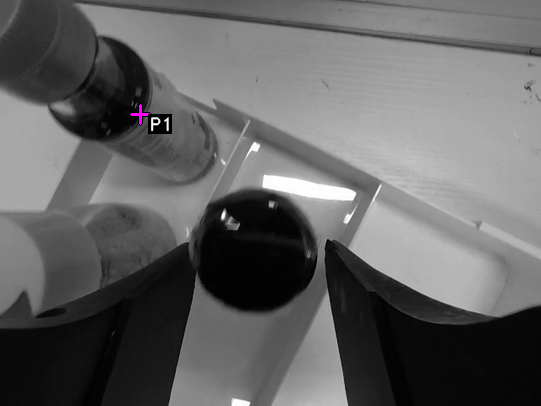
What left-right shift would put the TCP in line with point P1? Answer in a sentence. Centering the tool tip on point P1 calls for a sideways translation of 0.040 m to the left.
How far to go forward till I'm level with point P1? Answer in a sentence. The approach-axis offset between the TCP and point P1 is 0.017 m.
